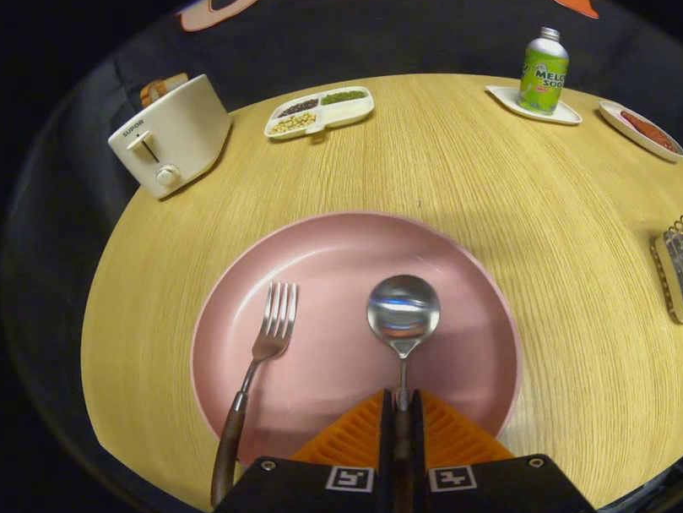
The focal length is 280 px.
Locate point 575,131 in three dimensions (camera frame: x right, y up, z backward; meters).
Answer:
(0.325, 0.235, -0.260)

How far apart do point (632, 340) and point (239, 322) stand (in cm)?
30.8

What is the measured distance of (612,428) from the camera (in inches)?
3.13

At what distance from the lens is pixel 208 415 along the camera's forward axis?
13.6cm

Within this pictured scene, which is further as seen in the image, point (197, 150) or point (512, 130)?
point (197, 150)

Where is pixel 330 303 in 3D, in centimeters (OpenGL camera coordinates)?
(-0.8, -3.7, -19.0)

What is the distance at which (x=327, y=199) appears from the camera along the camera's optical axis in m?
0.26

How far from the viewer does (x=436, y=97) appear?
0.37 meters

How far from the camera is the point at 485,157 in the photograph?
0.25 metres

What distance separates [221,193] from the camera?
1.046ft

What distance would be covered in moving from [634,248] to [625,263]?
0.03m

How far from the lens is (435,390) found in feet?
0.46

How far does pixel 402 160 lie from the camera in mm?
275

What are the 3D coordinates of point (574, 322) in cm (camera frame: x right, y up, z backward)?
(16.1, -5.0, -13.8)

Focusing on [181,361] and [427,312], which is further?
[181,361]

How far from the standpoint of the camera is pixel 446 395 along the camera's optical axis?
0.14 metres

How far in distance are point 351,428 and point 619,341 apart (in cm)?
20.1

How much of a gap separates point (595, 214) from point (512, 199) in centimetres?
9.3

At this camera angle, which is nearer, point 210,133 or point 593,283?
point 593,283

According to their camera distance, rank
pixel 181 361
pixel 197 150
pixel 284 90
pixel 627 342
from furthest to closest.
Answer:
pixel 284 90 → pixel 197 150 → pixel 181 361 → pixel 627 342

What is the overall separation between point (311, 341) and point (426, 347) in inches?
3.01

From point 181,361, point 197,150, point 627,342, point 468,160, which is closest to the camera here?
point 627,342

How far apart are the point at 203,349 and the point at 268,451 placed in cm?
9.1
